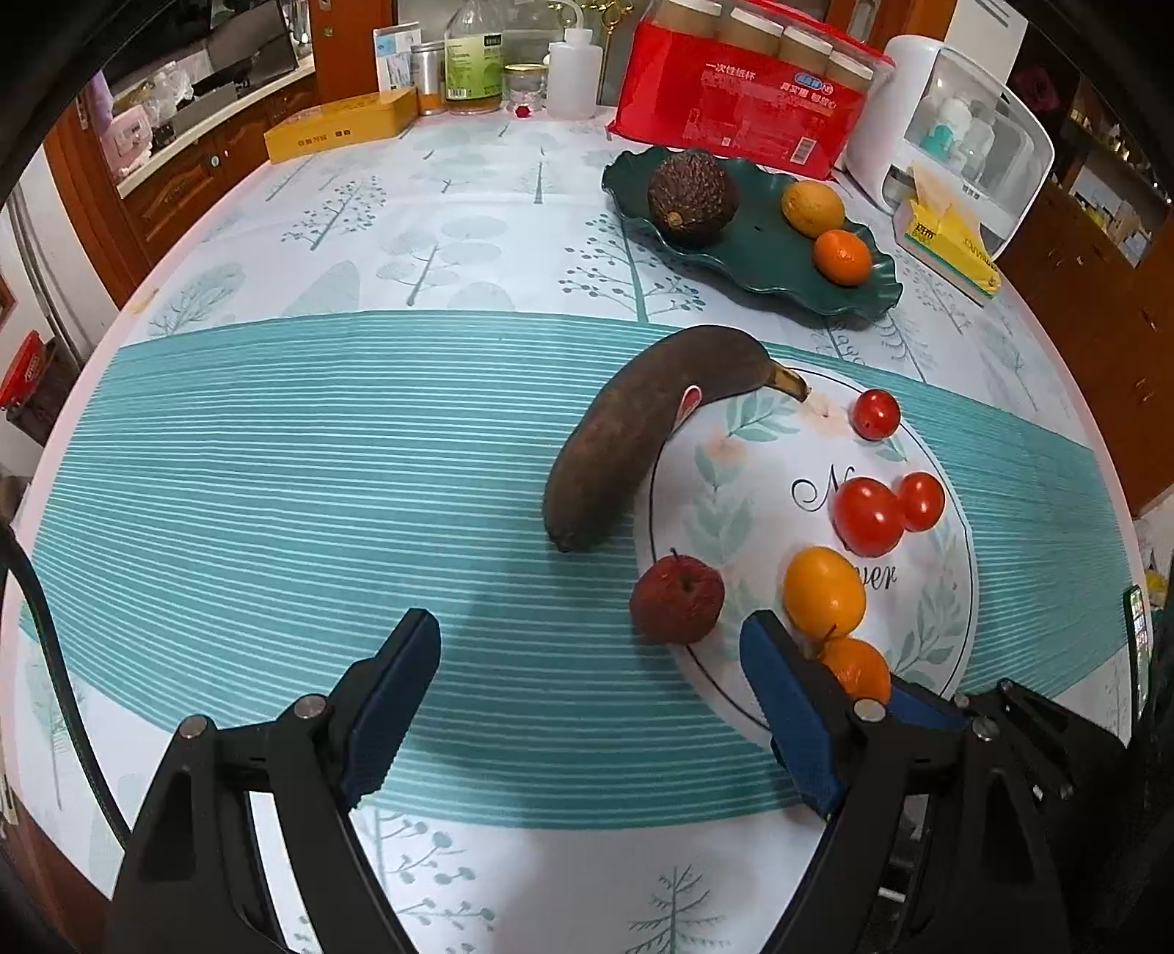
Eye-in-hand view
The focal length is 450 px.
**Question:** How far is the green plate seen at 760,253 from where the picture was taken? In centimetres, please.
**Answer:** 26.8 centimetres

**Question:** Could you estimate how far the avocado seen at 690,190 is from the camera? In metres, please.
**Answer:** 0.223 metres

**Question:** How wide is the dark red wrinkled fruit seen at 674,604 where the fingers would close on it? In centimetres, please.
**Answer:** 2.9 centimetres

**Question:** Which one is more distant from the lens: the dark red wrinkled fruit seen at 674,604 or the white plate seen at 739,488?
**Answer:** the white plate

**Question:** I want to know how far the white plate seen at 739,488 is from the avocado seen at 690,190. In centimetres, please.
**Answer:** 18.6 centimetres

